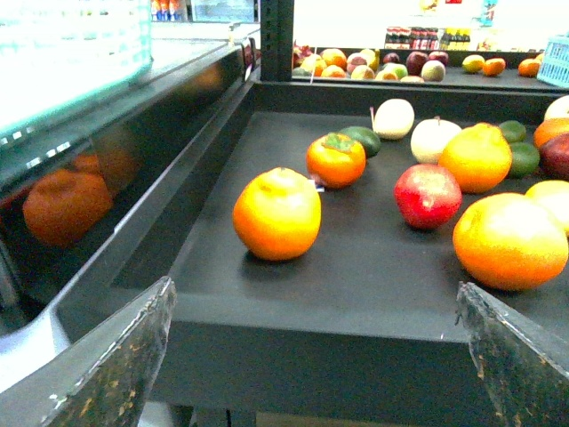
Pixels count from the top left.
range to the spot at pixel (220,179) ... 53.2 cm
the spot at pixel (122,371) depth value ... 7.4 cm
the spot at pixel (335,146) camera depth ... 50.4 cm
depth order the spot at pixel (516,289) vs the spot at pixel (175,172) - farther ... the spot at pixel (175,172)
the spot at pixel (286,41) depth ... 85.2 cm
range to the spot at pixel (331,284) ... 34.4 cm
